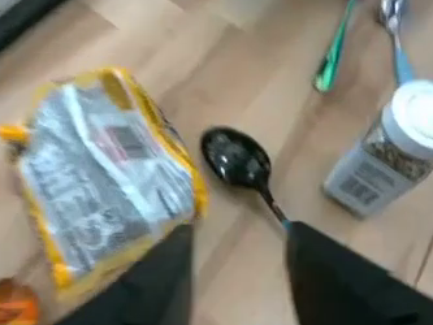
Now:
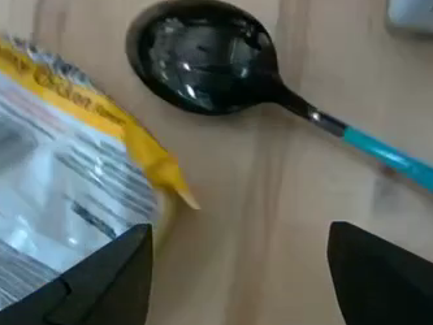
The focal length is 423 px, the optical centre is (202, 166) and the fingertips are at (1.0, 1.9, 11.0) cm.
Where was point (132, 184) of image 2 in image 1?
[187, 192]
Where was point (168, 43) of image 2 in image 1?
[218, 145]
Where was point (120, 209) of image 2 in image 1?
[177, 201]
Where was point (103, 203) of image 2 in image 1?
[170, 194]
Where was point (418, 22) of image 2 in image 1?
[333, 191]
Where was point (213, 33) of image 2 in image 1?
[244, 151]
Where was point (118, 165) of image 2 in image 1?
[185, 182]
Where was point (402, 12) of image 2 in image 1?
[328, 183]
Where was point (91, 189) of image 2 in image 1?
[167, 186]
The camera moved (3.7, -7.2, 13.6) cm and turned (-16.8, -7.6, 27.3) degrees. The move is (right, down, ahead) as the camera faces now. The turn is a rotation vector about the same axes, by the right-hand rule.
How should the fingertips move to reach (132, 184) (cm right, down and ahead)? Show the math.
Same point in image 1: (187, 192)
Lens distortion: small
Corrected for the turn = (187, 192) rotated by (16.8, 7.6, -27.3) degrees = (226, 61)
Shift in y = 61 - 184 = -123 px
Pixels from centre = 61 - 166 = -105 px
Depth = (focal length × move down - pixels from centre × move ahead) / shift = (423 × (-7.2) - (-105) × 13.6) / (-123) = (-3045.6 - (-1428)) / (-123) = -1617.6 / (-123) = 13.2 cm
Right of the camera = (x - centre x) × depth / focal length = (132 - 202) × 13.2 / 423 = -2.2 cm
Down from the camera = (y - centre y) × depth / focal length = (184 - 166) × 13.2 / 423 = 0.6 cm
From the fingertips = (right, down, depth) - fingertips = (-2.2, 0.6, 13.2) - (1.0, 1.9, 11.0) = (-3.2, -1.3, 2.2) cm
Between the fingers? no
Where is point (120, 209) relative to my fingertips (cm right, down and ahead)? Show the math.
Same point in image 1: (177, 201)
Lens distortion: small
Corrected for the turn = (177, 201) rotated by (16.8, 7.6, -27.3) degrees = (221, 74)
Shift in y = 74 - 209 = -135 px
Pixels from centre = 74 - 166 = -92 px
Depth = (focal length × move down - pixels from centre × move ahead) / shift = (423 × (-7.2) - (-92) × 13.6) / (-135) = (-3045.6 - (-1251.2)) / (-135) = -1794.4 / (-135) = 13.3 cm
Right of the camera = (x - centre x) × depth / focal length = (120 - 202) × 13.3 / 423 = -2.6 cm
Down from the camera = (y - centre y) × depth / focal length = (209 - 166) × 13.3 / 423 = 1.4 cm
From the fingertips = (right, down, depth) - fingertips = (-2.6, 1.4, 13.3) - (1.0, 1.9, 11.0) = (-3.6, -0.5, 2.3) cm
Between the fingers? no
